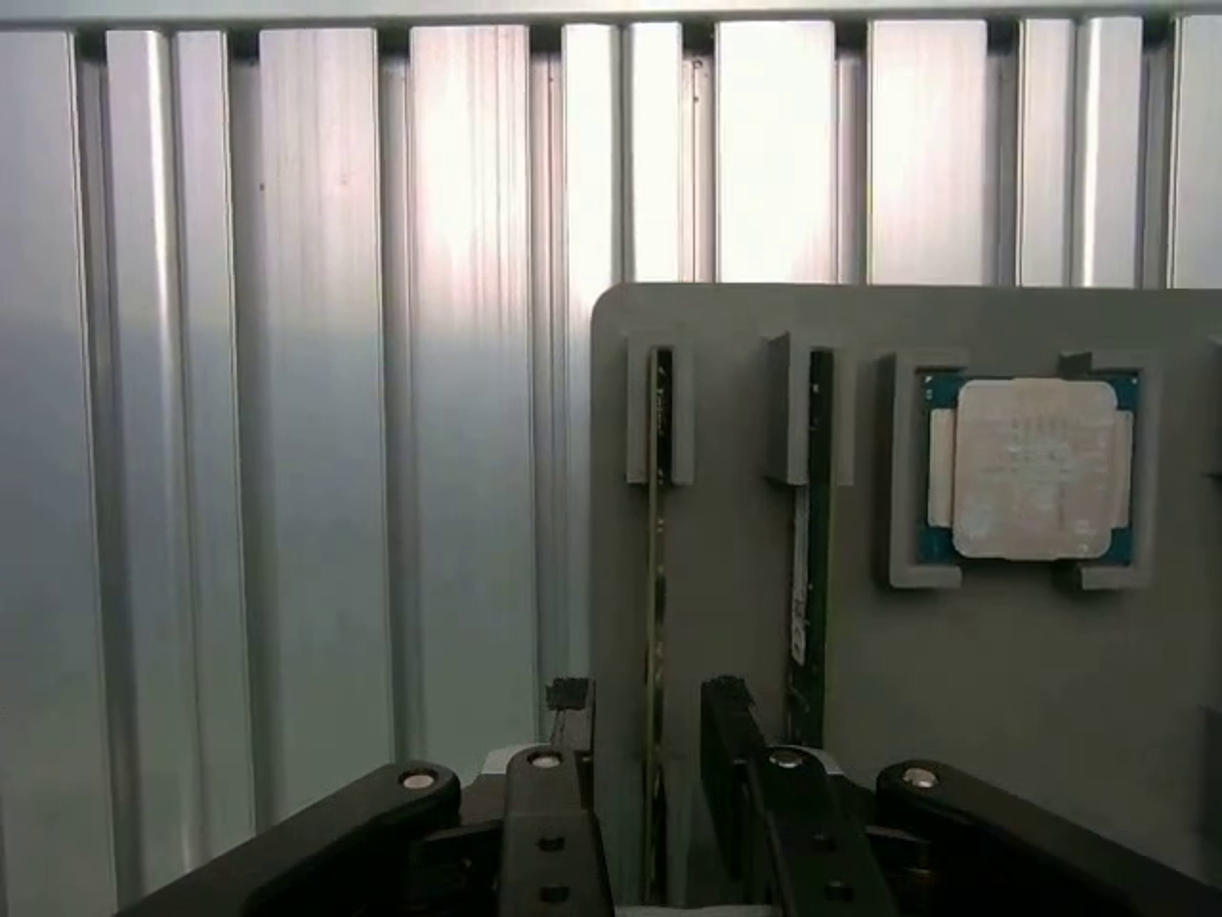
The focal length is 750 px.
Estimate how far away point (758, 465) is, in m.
0.19
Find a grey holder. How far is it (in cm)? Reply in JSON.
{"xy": [993, 698], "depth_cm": 19.4}
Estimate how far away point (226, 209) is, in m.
0.20
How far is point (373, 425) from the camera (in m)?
0.20
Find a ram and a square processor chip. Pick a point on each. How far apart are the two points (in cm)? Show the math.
Ram: pixel (659, 497), depth ≈ 17.6 cm
Square processor chip: pixel (1032, 469), depth ≈ 17.8 cm
Gap in the image plane ≈ 8.9 cm
Depth gap = 17.8 - 17.6 = 0.2 cm
Straight-line distance = √(gap in the image plane² + depth gap²) = √(8.9² + 0.2²) = 8.9 cm
